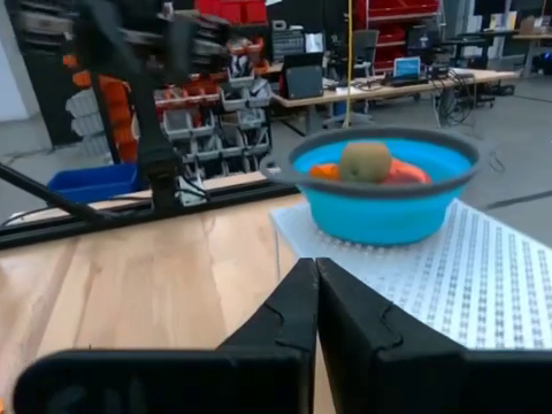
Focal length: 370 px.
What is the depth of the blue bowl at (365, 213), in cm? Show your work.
True span ~ 16.1 cm
Edges: (279, 181), (463, 189)
Apparent span = sqrt((463 - 279)**2 + (189 - 181)**2) = 184 px
Distance = focal length * true span / apparent span = 370 * 16.1 / 184 = 32.4 cm
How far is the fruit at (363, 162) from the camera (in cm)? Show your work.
True span ~ 4.9 cm
Edges: (339, 162), (391, 162)
Apparent span = 391 - 339 = 52 px
Distance = focal length * true span / apparent span = 370 * 4.9 / 52 = 34.9 cm
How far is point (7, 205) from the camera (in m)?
2.959
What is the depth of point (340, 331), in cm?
7.5
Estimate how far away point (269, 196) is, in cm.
83.1
